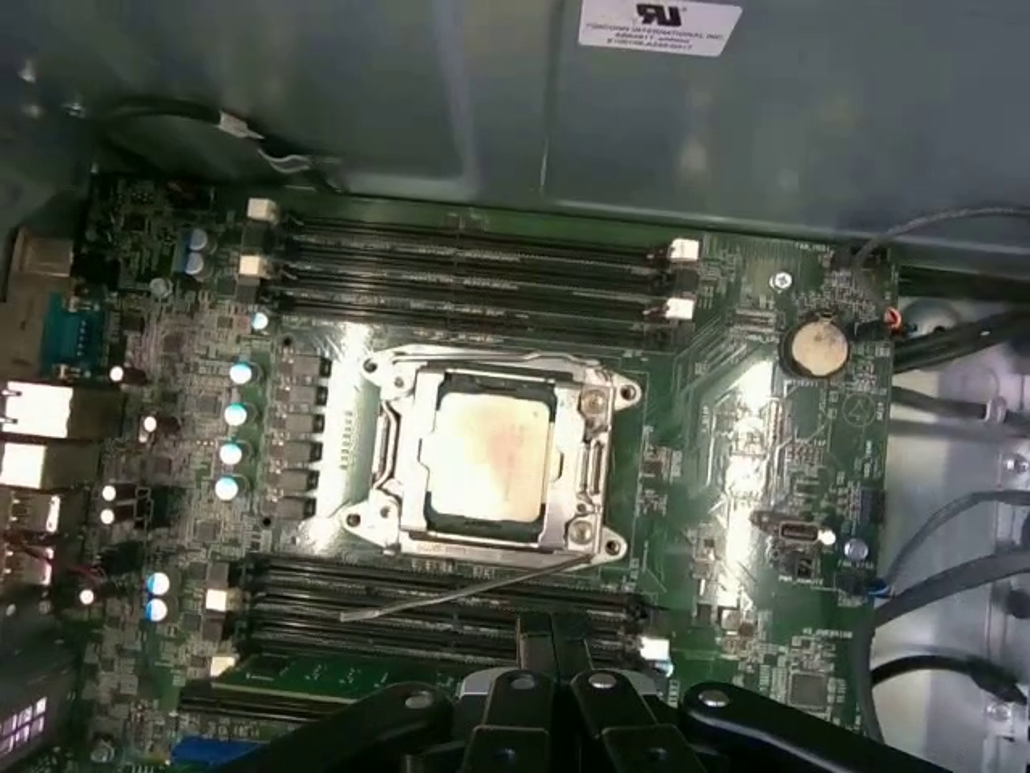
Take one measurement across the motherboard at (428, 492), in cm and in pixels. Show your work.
Actual size ≈ 28.8 cm
Endpoints: (98, 473), (880, 518)
Size in pixels = √((880 - 98)² + (518 - 473)²) = 783 px
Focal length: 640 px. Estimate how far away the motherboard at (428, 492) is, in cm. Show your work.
Distance from the camera = focal length · actual size / size in pixels = 640 · 28.8 / 783 = 23.5 cm
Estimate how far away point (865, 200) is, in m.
0.200
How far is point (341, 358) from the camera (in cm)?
23.6
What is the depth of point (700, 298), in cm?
23.6
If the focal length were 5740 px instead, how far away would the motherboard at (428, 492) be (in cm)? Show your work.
Distance from the camera = focal length · actual size / size in pixels = 5740 · 28.8 / 783 = 211.1 cm
